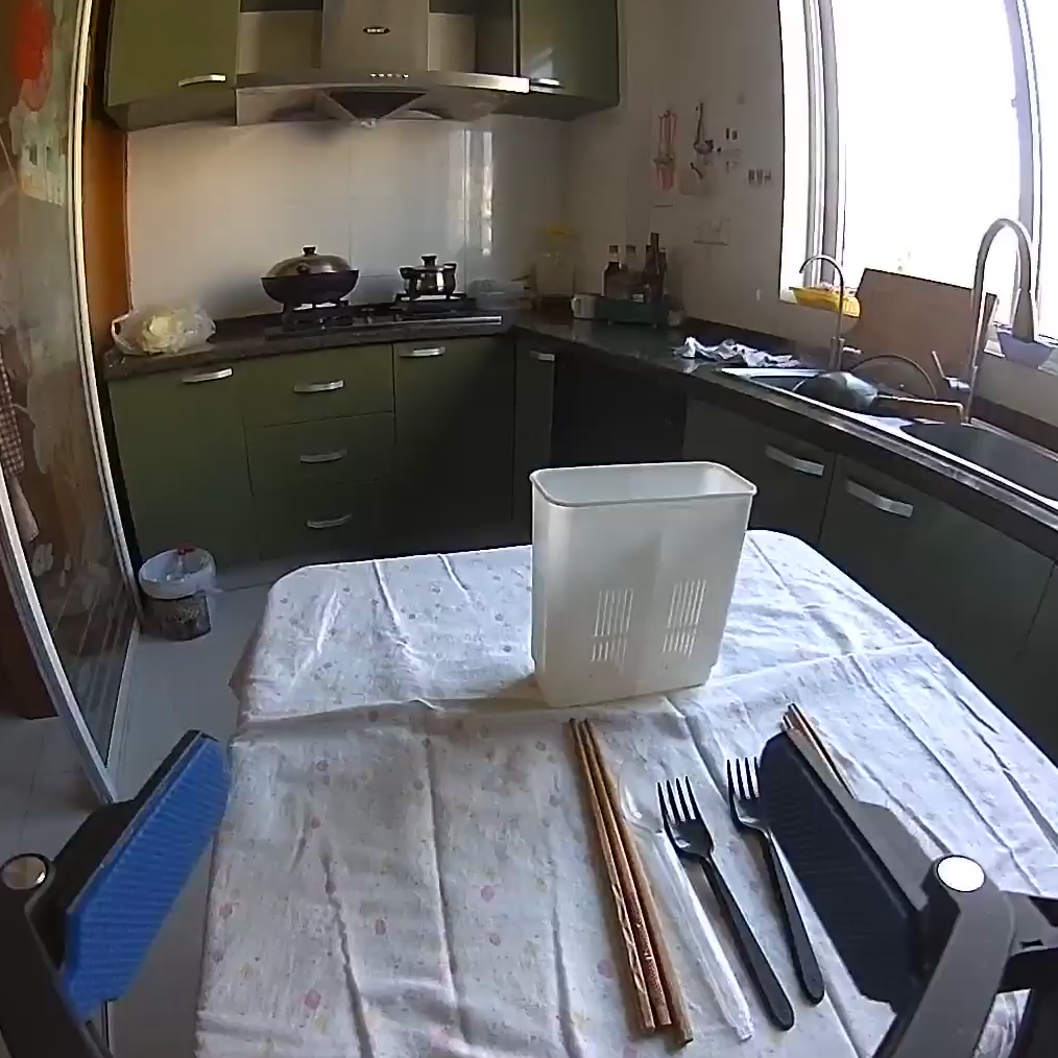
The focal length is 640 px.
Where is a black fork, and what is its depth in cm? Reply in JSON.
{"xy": [743, 778], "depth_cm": 37.1}
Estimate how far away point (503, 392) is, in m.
2.070
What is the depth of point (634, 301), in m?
1.948
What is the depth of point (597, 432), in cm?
162.6
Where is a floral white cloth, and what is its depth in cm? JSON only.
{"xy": [418, 1052], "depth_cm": 22.5}
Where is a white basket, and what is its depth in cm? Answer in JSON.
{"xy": [632, 548], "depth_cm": 39.6}
